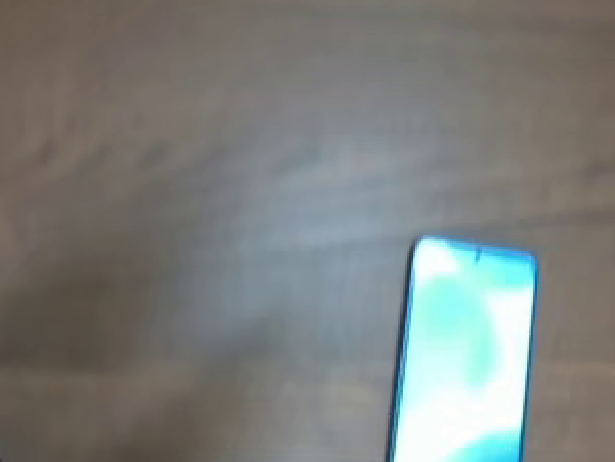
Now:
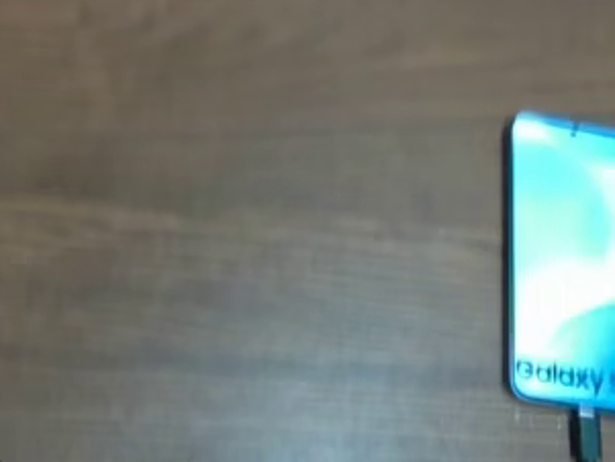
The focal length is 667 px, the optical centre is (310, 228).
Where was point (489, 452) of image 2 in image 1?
out of view
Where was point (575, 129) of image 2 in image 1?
[478, 252]
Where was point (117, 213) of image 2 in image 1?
[33, 376]
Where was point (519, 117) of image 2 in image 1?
[422, 243]
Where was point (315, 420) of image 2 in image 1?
out of view
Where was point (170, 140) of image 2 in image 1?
[78, 291]
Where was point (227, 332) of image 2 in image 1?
out of view
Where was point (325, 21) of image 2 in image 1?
[234, 129]
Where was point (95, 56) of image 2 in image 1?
out of view
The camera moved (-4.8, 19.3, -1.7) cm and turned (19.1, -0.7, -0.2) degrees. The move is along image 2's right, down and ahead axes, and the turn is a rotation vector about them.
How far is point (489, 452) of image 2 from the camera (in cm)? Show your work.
Same point in image 1: out of view, so can't triangulate
Depth by eye: about 29.5 cm
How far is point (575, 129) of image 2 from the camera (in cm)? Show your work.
Same point in image 1: (478, 252)
Lens distortion: small
Corrected for the turn = (478, 252) rotated by (-19.1, 0.7, 0.2) degrees = (499, 487)
Parallax in y = 487 - 129 = 358 px
Pixels from centre = 487 - 228 = 259 px
Depth = (focal length * move down - pixels from centre * move ahead) / parallax = (667 * 19.3 - 259 * (-1.7)) / 358 = (12873.1 - (-440.3)) / 358 = 13313.4 / 358 = 37.2 cm
